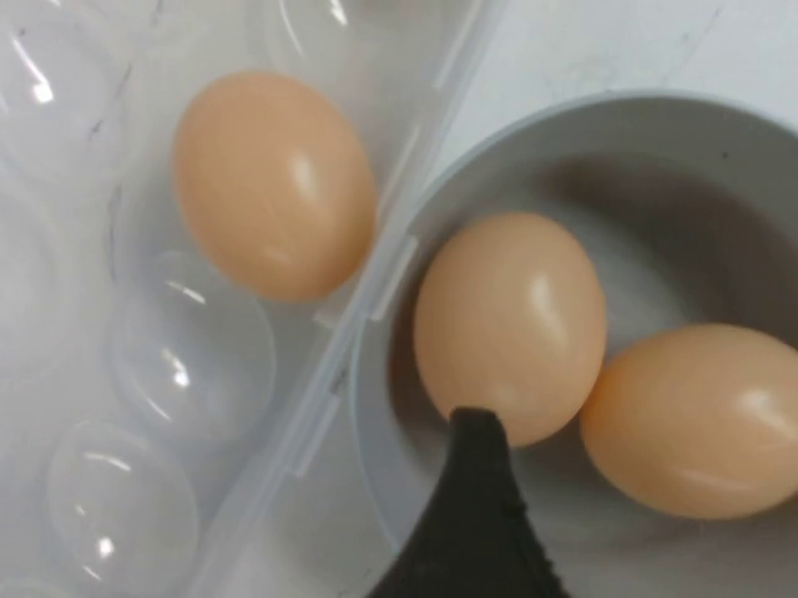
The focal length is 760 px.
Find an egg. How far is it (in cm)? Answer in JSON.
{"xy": [276, 189], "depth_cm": 17.1}
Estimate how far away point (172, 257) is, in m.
0.210
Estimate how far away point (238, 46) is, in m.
0.204
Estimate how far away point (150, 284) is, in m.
0.210
